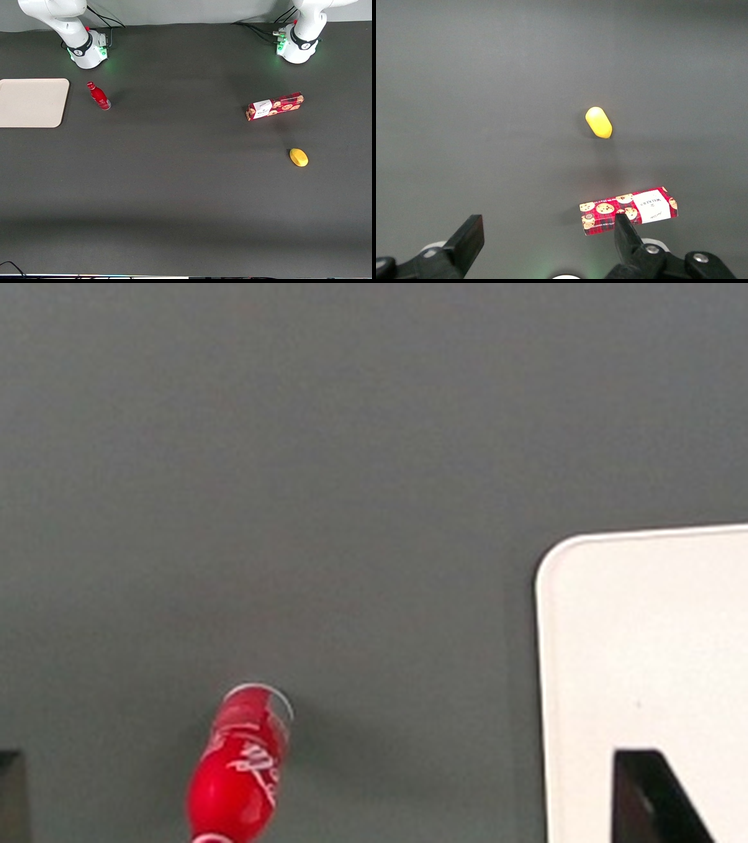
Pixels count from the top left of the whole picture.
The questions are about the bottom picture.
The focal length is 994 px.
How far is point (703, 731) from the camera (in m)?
0.693
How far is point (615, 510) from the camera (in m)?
0.666
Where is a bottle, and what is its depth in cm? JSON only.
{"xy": [234, 792], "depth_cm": 56.9}
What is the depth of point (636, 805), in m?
0.124
